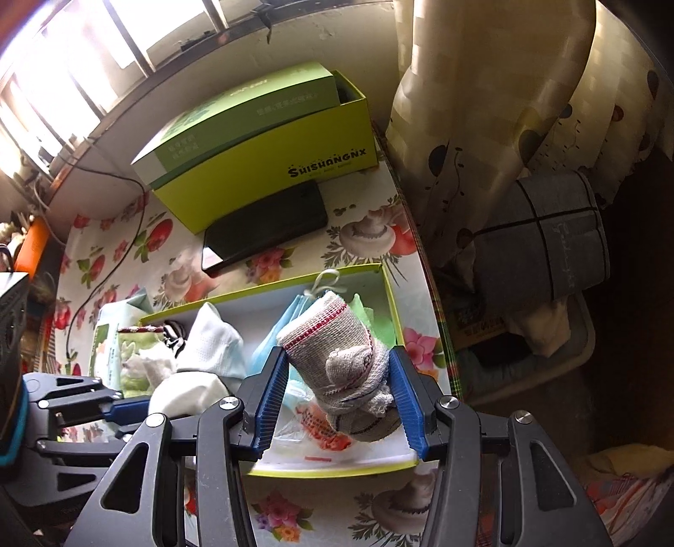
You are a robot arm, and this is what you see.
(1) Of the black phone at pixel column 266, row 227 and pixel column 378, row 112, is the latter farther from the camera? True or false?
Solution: True
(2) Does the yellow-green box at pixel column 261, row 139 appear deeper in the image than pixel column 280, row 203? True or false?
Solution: False
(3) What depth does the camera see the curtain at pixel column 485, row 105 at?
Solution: 18.9 cm
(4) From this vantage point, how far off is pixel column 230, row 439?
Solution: 6.4 cm
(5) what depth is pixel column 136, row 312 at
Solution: 24.0 cm
